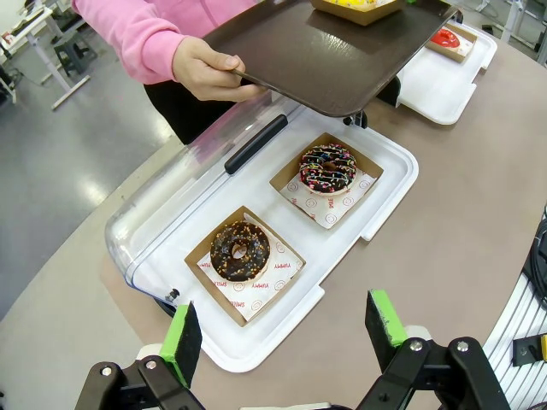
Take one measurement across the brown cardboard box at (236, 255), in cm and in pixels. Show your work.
Real span ≈ 14.8 cm
Edges: (212, 230), (277, 298)
Span in pixels = √((277 - 212)² + (298 - 230)²) = 94 px
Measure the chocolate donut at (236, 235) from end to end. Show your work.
Real span ≈ 9.3 cm
Edges: (240, 221), (240, 281)
Span in pixels = 281 - 221 = 60 px
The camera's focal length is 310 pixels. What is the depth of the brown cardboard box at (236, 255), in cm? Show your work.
Depth = focal length · real span / span in pixels = 310 · 14.8 / 94 = 48.8 cm
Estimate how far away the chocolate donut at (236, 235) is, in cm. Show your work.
Depth = focal length · real span / span in pixels = 310 · 9.3 / 60 = 48.0 cm
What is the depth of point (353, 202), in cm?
47.8
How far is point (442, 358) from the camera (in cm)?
8.6
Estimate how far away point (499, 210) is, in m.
0.450
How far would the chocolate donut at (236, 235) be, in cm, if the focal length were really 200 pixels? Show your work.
Depth = focal length · real span / span in pixels = 200 · 9.3 / 60 = 31.0 cm
